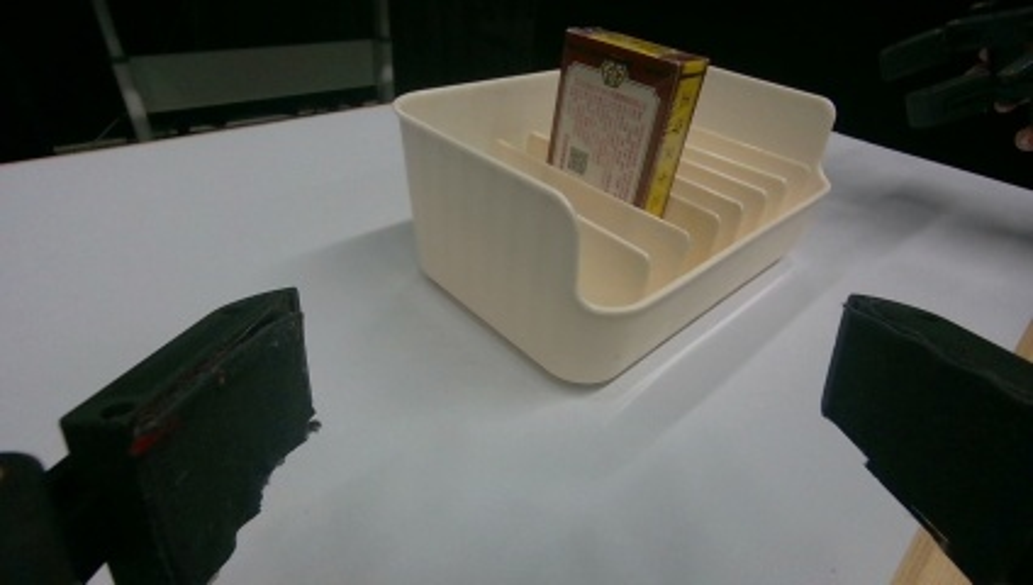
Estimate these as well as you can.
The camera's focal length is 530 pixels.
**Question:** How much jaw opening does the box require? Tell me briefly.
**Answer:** Roughly 2.6 inches.

